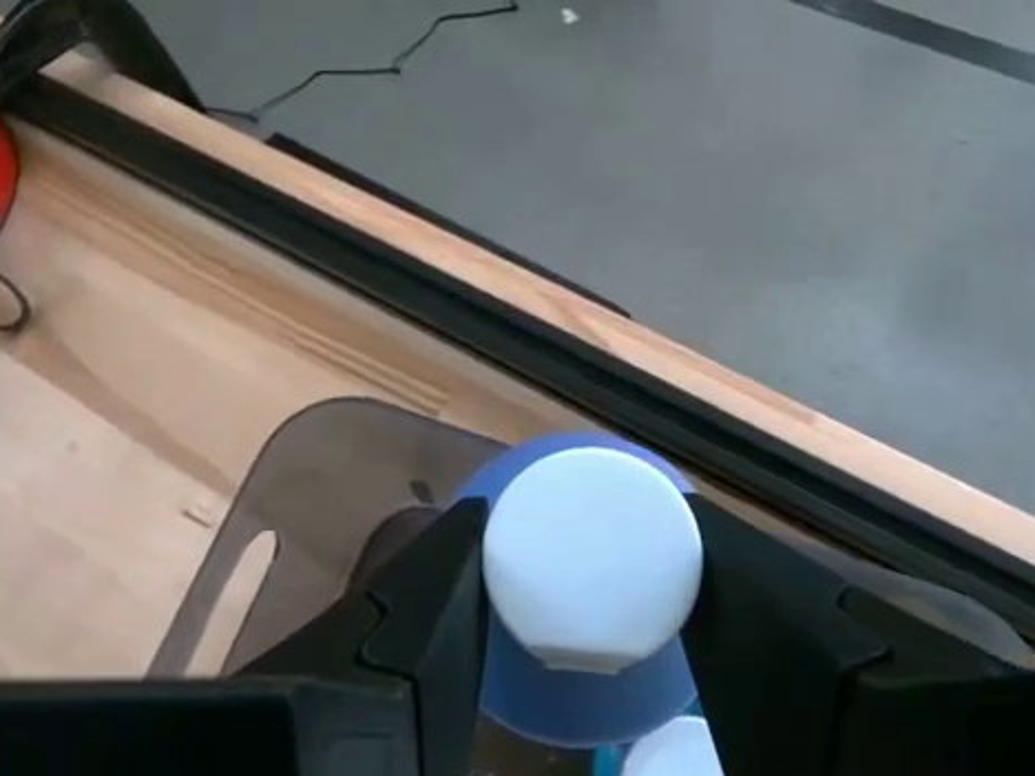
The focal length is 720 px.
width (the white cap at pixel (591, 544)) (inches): 1.1
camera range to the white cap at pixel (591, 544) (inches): 3.5
